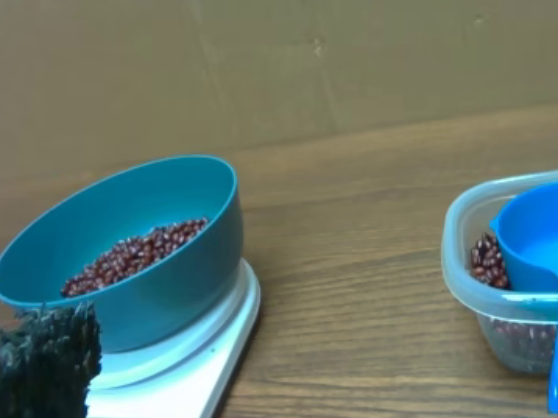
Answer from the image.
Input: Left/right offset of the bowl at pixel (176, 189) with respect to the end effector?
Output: I'd say 5.7 inches to the left.
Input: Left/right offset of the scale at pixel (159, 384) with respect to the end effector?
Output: I'd say 4.6 inches to the left.
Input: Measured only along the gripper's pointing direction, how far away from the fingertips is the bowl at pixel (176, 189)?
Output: 11.7 inches.
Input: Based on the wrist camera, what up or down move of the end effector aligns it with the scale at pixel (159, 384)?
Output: 7.4 inches down.
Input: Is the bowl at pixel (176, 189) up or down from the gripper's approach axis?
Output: Shift down.
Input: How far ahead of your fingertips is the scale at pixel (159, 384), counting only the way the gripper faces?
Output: Close to 5.8 inches.
